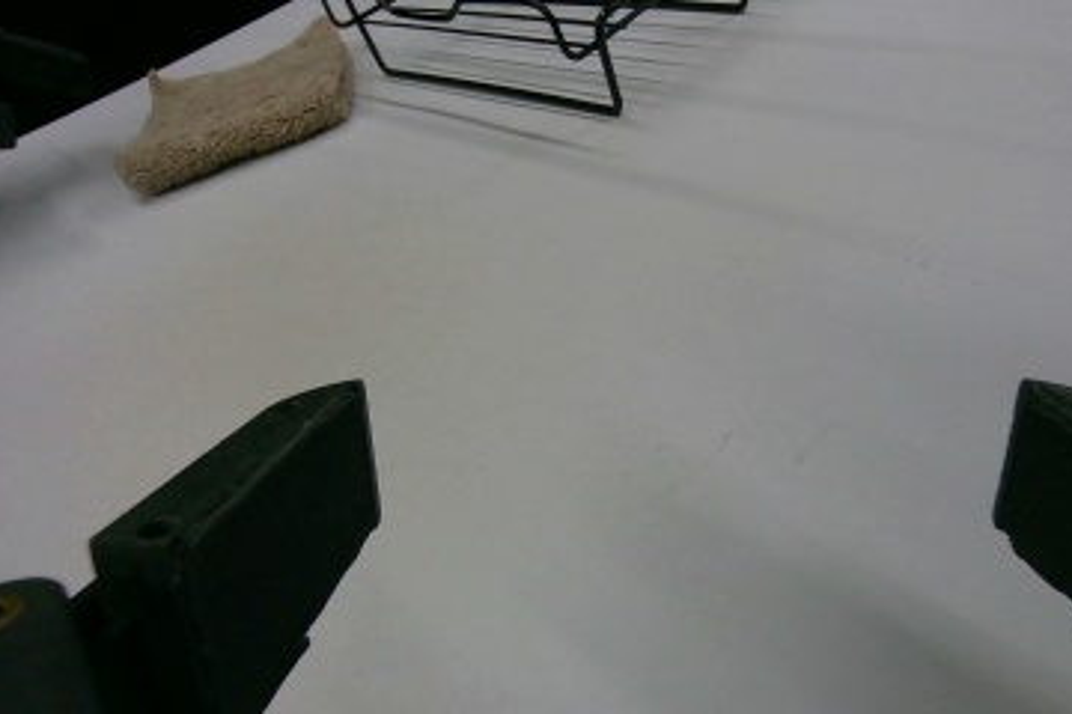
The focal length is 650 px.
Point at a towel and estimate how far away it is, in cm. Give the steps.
Pixel: (239, 102)
Edge pixels: (130, 142), (350, 68)
Apparent size = √((350 − 130)² + (142 − 68)²) = 232 px
True size ≈ 13.5 cm
Distance = focal length × true size / apparent size = 650 × 13.5 / 232 = 37.8 cm
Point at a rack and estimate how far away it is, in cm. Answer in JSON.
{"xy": [501, 46], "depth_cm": 38.7}
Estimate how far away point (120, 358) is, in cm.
25.5
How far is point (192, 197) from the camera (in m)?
0.345
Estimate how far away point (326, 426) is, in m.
0.080
